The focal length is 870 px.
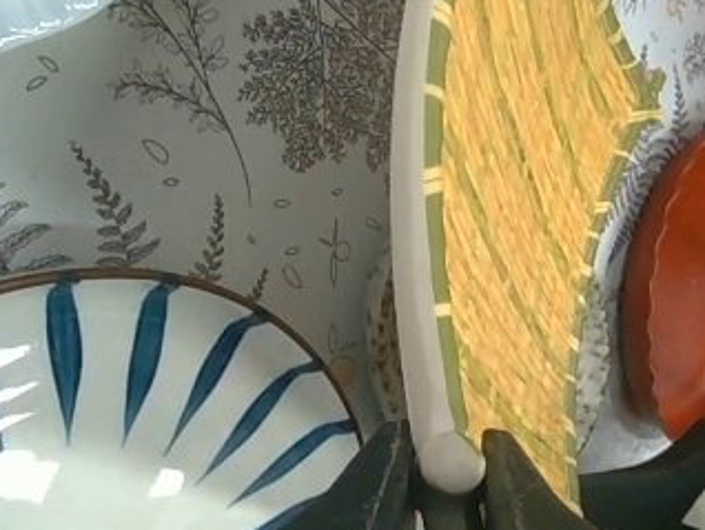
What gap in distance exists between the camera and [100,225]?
0.759 feet

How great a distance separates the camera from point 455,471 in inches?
5.06

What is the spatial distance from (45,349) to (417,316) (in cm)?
11.7

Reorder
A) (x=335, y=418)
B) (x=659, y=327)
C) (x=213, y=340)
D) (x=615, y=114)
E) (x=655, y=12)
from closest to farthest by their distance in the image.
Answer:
(x=213, y=340)
(x=335, y=418)
(x=615, y=114)
(x=655, y=12)
(x=659, y=327)

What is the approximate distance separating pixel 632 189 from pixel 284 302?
0.20 metres

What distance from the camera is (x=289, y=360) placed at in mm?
262

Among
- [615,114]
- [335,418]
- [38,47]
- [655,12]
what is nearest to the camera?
[38,47]

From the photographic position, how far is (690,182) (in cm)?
42.2

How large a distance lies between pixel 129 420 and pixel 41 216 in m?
0.06

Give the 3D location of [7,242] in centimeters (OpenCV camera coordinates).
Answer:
(-8.1, -0.5, 21.7)

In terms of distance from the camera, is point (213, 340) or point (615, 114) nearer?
point (213, 340)

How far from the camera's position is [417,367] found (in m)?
0.14

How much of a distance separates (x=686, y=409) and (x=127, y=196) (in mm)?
355

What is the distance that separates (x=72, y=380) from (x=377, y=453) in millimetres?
123

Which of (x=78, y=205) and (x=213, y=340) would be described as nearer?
(x=78, y=205)

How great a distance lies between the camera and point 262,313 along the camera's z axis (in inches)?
9.65

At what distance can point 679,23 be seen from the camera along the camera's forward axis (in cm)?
39.2

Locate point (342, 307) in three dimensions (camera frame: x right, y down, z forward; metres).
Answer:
(-0.003, 0.014, 0.291)

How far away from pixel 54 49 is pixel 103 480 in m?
0.11

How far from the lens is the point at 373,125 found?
0.937 ft

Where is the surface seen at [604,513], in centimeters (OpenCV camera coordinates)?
(10.0, 9.9, 33.2)

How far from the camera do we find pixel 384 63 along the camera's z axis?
283 millimetres

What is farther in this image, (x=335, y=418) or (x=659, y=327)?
(x=659, y=327)
